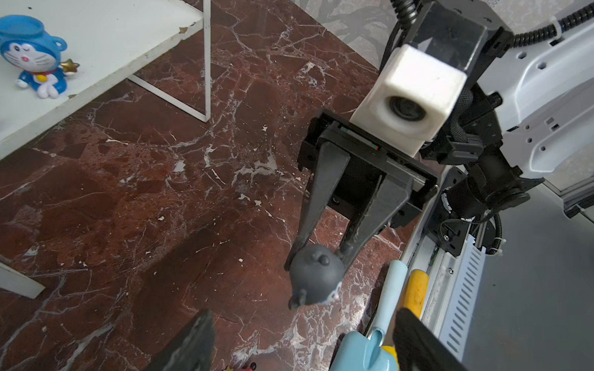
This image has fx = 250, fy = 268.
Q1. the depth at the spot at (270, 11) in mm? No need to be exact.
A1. 663 mm.

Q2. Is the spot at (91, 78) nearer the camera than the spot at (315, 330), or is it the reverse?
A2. The spot at (91, 78).

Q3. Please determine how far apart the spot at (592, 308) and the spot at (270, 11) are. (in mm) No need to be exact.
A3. 930 mm.

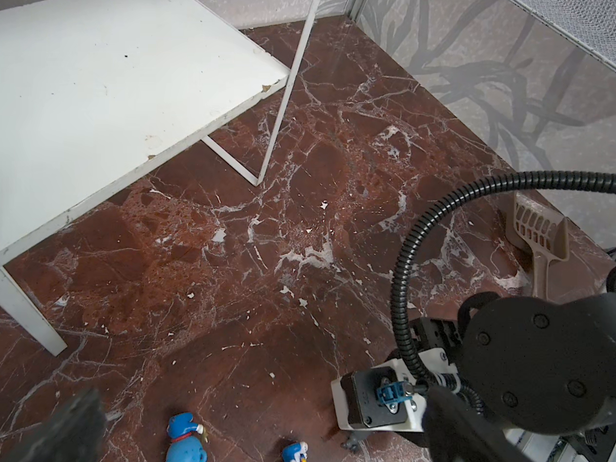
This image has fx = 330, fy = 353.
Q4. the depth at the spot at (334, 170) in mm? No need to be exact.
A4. 517 mm.

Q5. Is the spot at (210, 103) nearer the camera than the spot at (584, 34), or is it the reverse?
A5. The spot at (210, 103).

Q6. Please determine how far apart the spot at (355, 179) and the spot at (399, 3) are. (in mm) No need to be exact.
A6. 508 mm.

